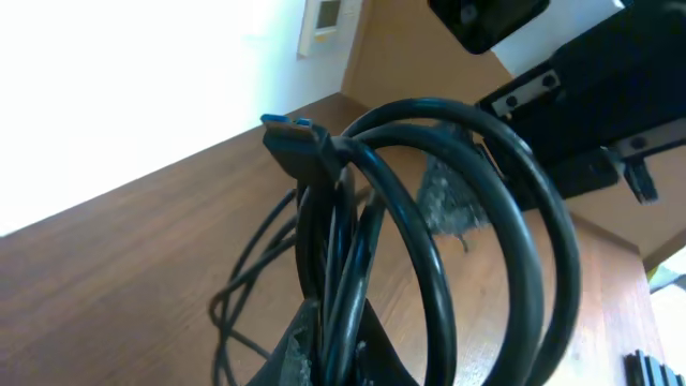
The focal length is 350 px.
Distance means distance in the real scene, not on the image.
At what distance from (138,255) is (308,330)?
437 mm

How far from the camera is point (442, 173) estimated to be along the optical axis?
0.158 meters

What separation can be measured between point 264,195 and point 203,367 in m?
0.281

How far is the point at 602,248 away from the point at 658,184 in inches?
6.34

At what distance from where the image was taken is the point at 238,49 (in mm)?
574

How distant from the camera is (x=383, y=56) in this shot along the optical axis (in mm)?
891

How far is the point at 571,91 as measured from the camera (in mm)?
164

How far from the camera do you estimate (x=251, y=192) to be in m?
0.570

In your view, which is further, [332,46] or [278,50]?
[332,46]

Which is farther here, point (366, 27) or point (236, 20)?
point (366, 27)

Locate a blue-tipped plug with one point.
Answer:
(292, 135)

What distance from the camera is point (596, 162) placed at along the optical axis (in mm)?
164

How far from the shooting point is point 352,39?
885 mm

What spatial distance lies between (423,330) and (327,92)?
662mm

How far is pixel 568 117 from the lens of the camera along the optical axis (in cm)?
17.0

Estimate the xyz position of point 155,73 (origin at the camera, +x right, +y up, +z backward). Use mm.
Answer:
(-255, 163, -469)

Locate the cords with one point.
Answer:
(426,236)

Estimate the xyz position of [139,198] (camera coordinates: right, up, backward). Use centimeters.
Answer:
(-29.4, -0.8, -49.9)

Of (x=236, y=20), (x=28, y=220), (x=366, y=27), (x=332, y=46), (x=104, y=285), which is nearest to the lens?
(x=104, y=285)
